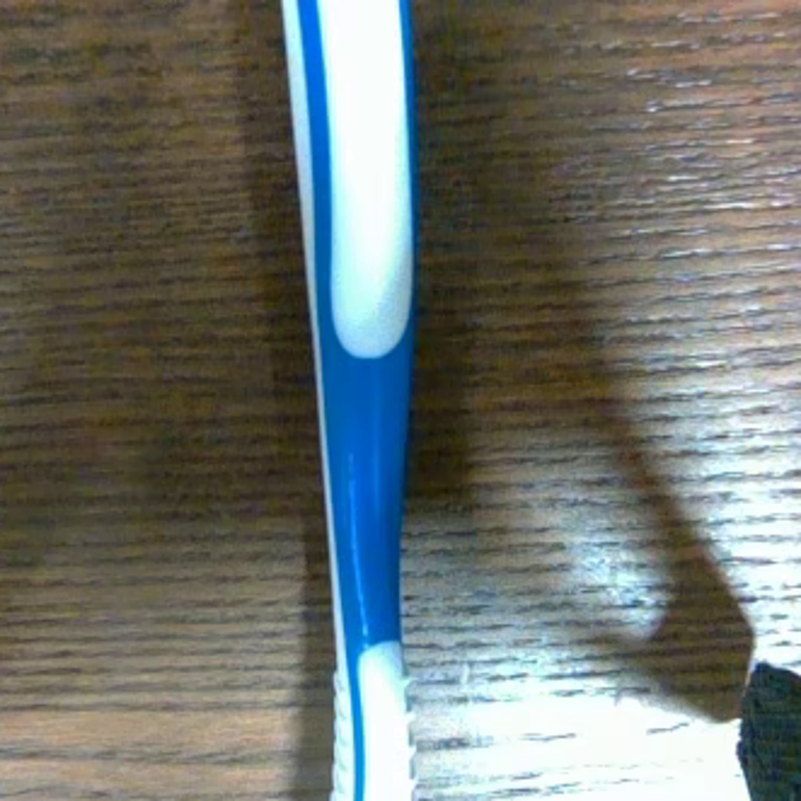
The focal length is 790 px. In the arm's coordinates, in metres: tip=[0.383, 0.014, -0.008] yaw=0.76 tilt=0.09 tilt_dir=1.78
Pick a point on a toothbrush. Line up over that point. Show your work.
Toothbrush: at (347, 35)
Going straight down, the gripper lands at: (307, 701)
Offset right in the picture ~ 0.004 m
Offset up in the picture ~ 0.074 m
Picture right, in the arm's axes = (cos(yaw), sin(yaw)) = (cos(0.76), sin(0.76)) = (0.725, 0.689)
Picture up, in the arm's axes = (-sin(yaw), cos(yaw)) = (-0.689, 0.725)
Move = offset right * picture right + offset up * picture up = 0.004 * (0.725, 0.689) + 0.074 * (-0.689, 0.725) = (-0.048, 0.056) m
New position = tip + move = (0.383, 0.014) + (-0.048, 0.056) = (0.335, 0.070) m
Distance to move = sqrt((-0.048)**2 + 0.056**2) = 0.074 m
Lined up before moving (within 0.02 m)? 0.074 >= 0.02, so no
